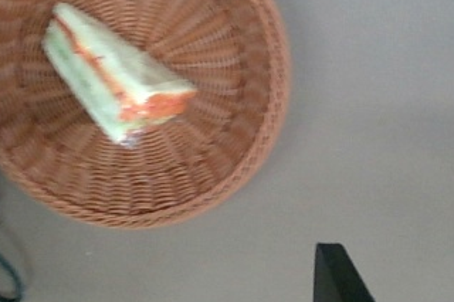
Pointing the fingers straight at the sandwich calls for a shift of 2.1 in to the left and 0.2 in up.
The z-distance from the camera to the basket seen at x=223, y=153 is 21.1 in.
From the viewpoint of this photo, the sandwich is 17.4 in away.
Compared with the fingertips, the basket sits off to the side by 1.5 in to the right.
